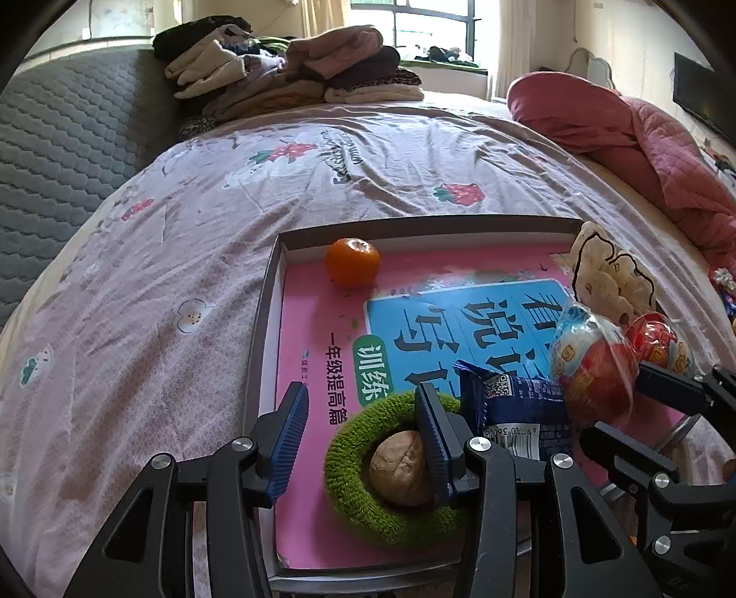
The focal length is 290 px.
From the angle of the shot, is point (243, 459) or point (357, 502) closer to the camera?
point (243, 459)

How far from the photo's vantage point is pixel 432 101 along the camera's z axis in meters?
0.907

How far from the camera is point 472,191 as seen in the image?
0.322m

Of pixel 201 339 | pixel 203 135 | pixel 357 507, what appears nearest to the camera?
pixel 357 507

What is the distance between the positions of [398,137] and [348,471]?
0.512 metres

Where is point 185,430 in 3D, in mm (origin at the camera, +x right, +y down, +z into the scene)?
(-106, 75, 128)

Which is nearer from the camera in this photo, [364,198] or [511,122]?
[364,198]

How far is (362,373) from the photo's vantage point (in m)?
0.159

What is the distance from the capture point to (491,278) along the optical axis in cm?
20.9

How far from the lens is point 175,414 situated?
0.134m

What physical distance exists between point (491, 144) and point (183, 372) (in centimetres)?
57.4

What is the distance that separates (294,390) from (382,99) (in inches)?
42.74

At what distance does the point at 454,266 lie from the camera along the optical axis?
0.219m

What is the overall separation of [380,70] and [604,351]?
1134 millimetres

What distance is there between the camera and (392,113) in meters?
0.612

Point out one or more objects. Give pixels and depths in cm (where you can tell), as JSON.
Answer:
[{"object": "flowered bedsheet", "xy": [183, 229], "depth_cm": 27.6}, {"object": "shallow tray", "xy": [264, 322], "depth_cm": 16.0}, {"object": "tangerine", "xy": [352, 262], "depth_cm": 19.4}, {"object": "walnut", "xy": [398, 466], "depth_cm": 9.6}, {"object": "green knitted ring", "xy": [363, 496]}, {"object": "pink quilt", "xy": [622, 133]}]

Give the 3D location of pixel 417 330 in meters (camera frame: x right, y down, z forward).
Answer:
(0.031, 0.020, 0.178)

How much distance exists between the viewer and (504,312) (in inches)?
7.26
